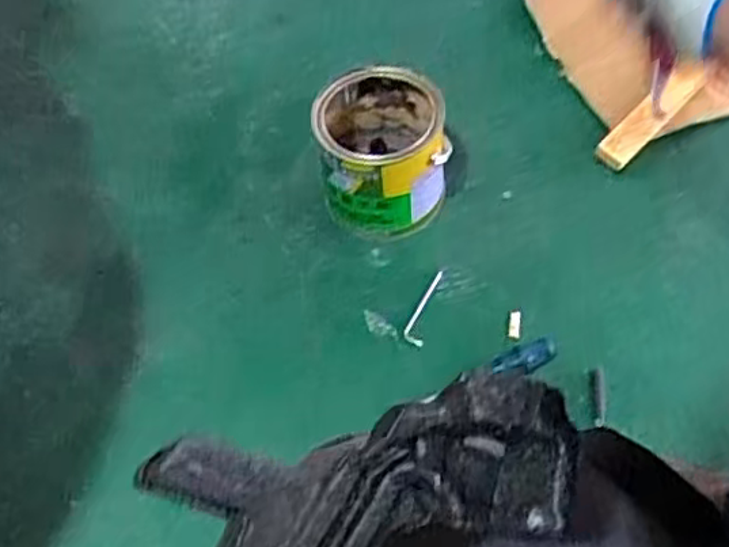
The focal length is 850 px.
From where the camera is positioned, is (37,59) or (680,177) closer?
(680,177)

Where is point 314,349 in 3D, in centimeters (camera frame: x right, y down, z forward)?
(-6.0, 9.1, 100.7)

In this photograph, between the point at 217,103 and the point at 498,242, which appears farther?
the point at 217,103

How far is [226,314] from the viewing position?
1023 millimetres

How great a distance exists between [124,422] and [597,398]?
54.8 centimetres

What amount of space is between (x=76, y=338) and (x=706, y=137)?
854mm

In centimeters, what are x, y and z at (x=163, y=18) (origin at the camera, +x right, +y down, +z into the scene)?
(-32.0, -40.7, 134.5)

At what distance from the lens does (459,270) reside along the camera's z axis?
3.462ft

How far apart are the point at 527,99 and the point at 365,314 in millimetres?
401

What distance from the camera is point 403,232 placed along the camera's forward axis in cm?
108.5

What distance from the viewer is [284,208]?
3.465 ft

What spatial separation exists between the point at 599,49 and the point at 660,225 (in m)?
0.296

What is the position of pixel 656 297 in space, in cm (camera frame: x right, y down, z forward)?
(35.1, 2.9, 102.1)

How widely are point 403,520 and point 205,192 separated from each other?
2.659 ft

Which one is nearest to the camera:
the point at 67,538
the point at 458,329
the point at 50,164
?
the point at 67,538

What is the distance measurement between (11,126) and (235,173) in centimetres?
34.6

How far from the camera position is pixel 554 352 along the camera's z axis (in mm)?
971

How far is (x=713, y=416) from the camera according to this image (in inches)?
37.59

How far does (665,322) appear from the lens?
3.272 feet

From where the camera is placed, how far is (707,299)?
103.0 centimetres

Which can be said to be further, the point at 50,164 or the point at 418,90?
the point at 50,164

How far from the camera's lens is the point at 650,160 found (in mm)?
1114

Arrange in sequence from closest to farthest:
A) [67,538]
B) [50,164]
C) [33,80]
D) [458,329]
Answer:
[67,538]
[458,329]
[50,164]
[33,80]
